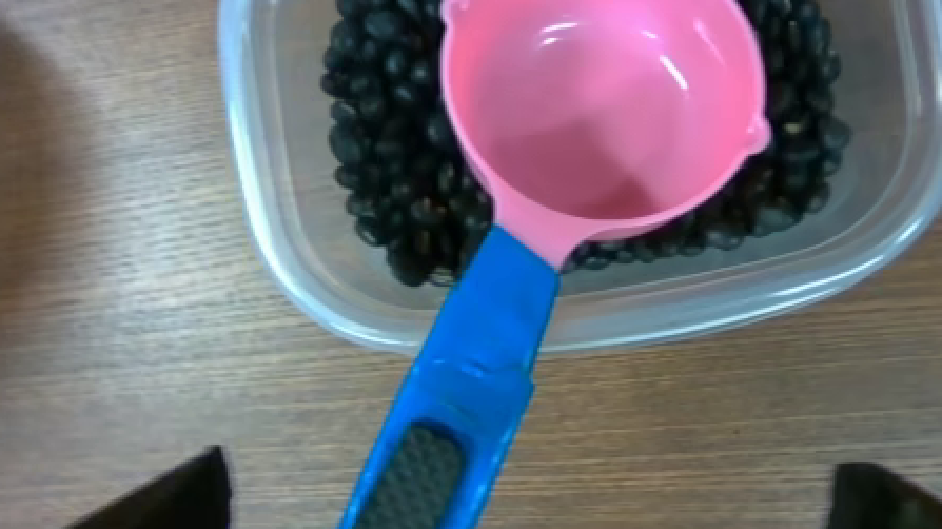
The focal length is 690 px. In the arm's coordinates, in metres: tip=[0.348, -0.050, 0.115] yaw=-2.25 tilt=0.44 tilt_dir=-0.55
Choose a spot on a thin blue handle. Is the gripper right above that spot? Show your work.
Thin blue handle: at (464, 395)
Where the gripper would land: (563, 353)
Offset right in the image ≈ -0.017 m
Offset up in the image ≈ 0.005 m (measured in the arm's xy plane; from this camera angle, the point appears below the landing spot)
Image right, in the arm's axes = (cos(yaw), sin(yaw)) = (cos(-2.25), sin(-2.25)) = (-0.628, -0.778)
Image up, in the arm's axes = (-sin(yaw), cos(yaw)) = (0.778, -0.628)
Move = offset right × image right + offset up × image up = -0.017 × (-0.628, -0.778) + 0.005 × (0.778, -0.628) = (0.015, 0.010) m
New position = tip + move = (0.348, -0.050) + (0.015, 0.010) = (0.363, -0.040) m
Distance to move = √(0.015² + 0.010²) = 0.018 m
Lined up (within 0.02 m)? 0.018 < 0.02, so yes
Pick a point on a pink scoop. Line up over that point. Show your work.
Pink scoop: at (603, 83)
Where the gripper would land: (563, 353)
Offset right in the image ≈ 0.011 m
Offset up in the image ≈ 0.076 m
Image right, in the arm's axes = (cos(yaw), sin(yaw)) = (cos(-2.25), sin(-2.25)) = (-0.628, -0.778)
Image up, in the arm's axes = (-sin(yaw), cos(yaw)) = (0.778, -0.628)
Move = offset right × image right + offset up × image up = 0.011 × (-0.628, -0.778) + 0.076 × (0.778, -0.628) = (0.052, -0.056) m
New position = tip + move = (0.348, -0.050) + (0.052, -0.056) = (0.400, -0.106) m
Distance to move = √(0.052² + (-0.056)²) = 0.076 m
Lined up already (within 0.02 m)? 0.076 ≥ 0.02, so no
